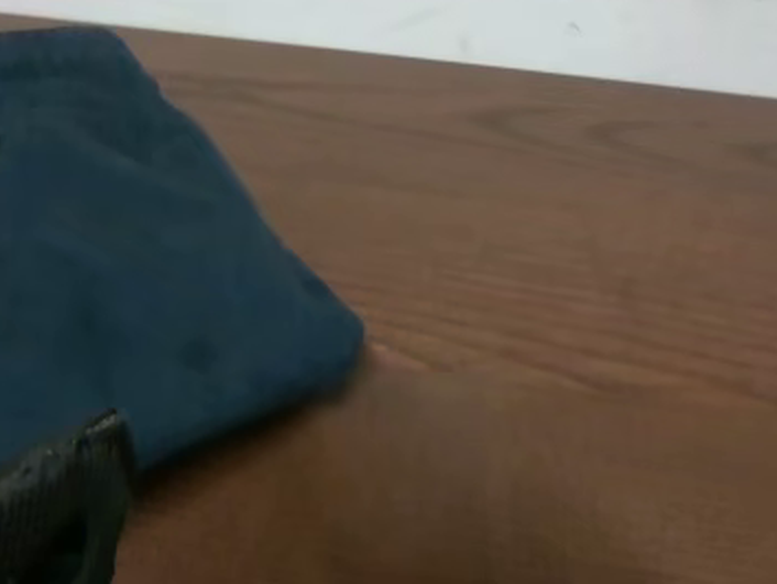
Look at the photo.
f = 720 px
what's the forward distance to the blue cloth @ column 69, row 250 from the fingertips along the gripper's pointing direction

14.4 centimeters

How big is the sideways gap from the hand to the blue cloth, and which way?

left by 14.2 centimeters

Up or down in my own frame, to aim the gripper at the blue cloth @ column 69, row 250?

down

